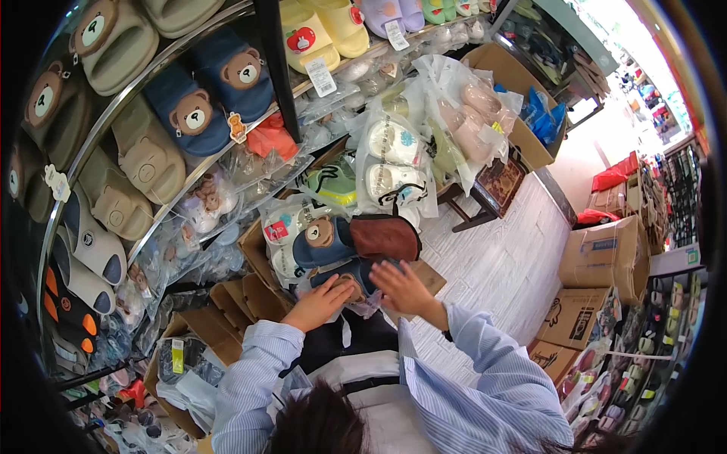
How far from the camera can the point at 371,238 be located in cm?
51.7

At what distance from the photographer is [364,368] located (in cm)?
36.3

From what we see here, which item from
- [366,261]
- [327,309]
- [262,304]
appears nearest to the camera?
[327,309]

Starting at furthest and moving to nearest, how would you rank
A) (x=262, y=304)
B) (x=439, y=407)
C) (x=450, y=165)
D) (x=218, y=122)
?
(x=262, y=304) → (x=450, y=165) → (x=218, y=122) → (x=439, y=407)

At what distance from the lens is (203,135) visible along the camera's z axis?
34.4 centimetres

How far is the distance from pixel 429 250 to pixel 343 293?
1008 millimetres

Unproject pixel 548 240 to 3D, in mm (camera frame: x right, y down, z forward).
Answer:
(1628, 238, 1533)

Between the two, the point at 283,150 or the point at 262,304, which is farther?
the point at 262,304

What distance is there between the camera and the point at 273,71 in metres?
0.32

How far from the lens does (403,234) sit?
0.54 metres

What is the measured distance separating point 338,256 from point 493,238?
138.2 centimetres

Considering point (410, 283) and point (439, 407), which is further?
point (410, 283)

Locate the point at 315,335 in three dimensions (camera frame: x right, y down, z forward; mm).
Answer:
(-161, 428, 724)

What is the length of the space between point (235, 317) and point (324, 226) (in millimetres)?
705

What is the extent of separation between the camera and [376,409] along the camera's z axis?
213mm

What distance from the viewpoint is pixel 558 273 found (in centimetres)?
145.5

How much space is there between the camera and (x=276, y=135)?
0.51 meters

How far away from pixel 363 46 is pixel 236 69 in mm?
325

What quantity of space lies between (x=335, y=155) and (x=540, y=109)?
1432 millimetres

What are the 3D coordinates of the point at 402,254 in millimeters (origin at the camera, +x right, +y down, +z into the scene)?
(96, 96, 533)

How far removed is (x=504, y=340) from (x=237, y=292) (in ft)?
3.21

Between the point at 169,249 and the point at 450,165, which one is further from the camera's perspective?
the point at 450,165

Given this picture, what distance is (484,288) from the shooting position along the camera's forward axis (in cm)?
139.9
